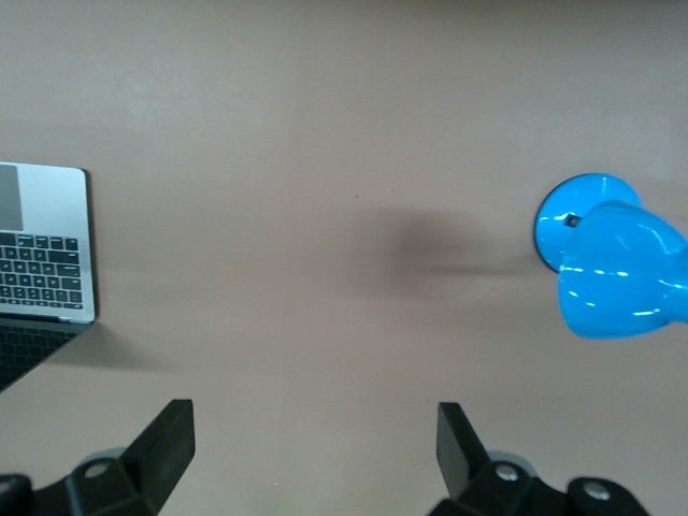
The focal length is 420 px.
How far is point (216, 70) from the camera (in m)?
0.507
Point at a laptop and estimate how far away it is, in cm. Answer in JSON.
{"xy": [46, 258], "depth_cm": 55.4}
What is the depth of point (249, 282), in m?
0.570
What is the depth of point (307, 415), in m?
0.620
